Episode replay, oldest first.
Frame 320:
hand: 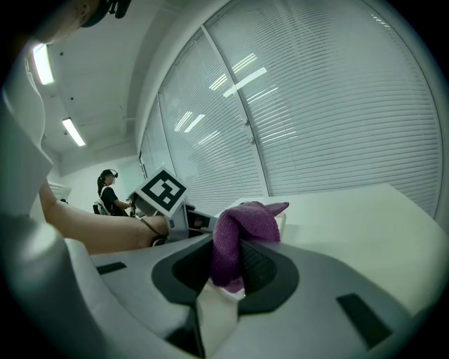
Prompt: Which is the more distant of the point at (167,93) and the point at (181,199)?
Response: The point at (167,93)

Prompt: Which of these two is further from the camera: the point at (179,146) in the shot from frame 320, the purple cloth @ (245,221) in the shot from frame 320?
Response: The point at (179,146) in the shot from frame 320

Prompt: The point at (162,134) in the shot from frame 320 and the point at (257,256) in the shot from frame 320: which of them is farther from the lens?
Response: The point at (162,134) in the shot from frame 320

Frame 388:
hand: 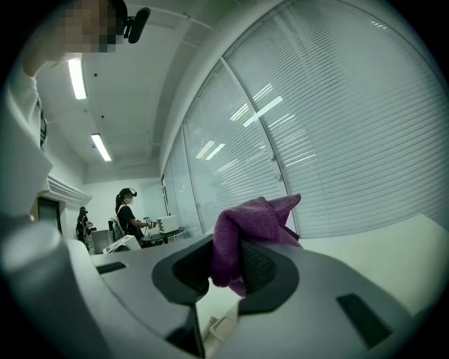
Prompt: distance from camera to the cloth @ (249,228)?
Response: 8.9 cm

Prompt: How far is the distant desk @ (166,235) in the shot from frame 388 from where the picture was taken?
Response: 150.4 cm

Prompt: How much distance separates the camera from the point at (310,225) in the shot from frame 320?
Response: 25.2 cm

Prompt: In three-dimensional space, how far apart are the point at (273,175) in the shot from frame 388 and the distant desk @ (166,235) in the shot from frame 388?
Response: 184.7 cm

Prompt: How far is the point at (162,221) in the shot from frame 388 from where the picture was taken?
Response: 157.3 cm

